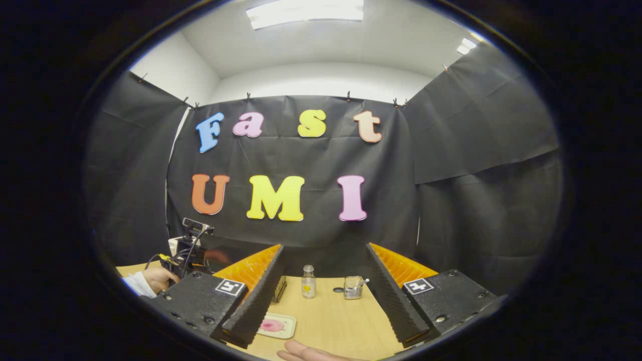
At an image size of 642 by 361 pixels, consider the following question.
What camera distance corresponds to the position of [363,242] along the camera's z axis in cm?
88.3

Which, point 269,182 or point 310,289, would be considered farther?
point 269,182

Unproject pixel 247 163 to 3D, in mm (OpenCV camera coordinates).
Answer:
(-495, -156, 974)

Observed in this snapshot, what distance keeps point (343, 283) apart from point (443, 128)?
3.611 feet

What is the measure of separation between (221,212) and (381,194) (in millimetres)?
1045

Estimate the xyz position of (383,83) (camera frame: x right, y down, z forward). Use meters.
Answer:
(0.664, -1.240, 1.355)

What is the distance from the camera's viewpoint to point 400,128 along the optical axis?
1.012 metres

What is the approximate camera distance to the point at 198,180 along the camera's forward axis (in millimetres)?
937

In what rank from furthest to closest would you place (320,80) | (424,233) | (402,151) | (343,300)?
(320,80)
(402,151)
(424,233)
(343,300)

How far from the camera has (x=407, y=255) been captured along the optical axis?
2.773 feet

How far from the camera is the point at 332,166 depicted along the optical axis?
0.962 meters

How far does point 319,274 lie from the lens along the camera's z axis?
0.845 m

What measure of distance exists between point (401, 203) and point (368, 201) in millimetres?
219

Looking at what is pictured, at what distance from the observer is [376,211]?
0.922 m

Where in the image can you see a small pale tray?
[273, 326]

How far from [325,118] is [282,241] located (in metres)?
0.952

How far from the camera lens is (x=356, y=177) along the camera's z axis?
0.953 meters

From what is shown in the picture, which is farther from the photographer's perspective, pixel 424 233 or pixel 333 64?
pixel 333 64
